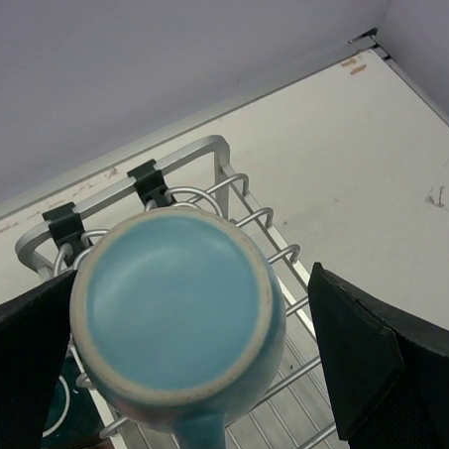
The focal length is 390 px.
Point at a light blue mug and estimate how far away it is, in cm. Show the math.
Position in the image: (179, 321)
Edges: (92, 249), (264, 390)
Apparent size = √((264 - 92)² + (390 - 249)²) = 222 px
Real size ≈ 6.4 cm
Distance = focal length × real size / apparent size = 390 × 6.4 / 222 = 11.2 cm
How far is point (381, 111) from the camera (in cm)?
56.1
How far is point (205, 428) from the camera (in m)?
0.105
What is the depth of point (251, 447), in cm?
39.4
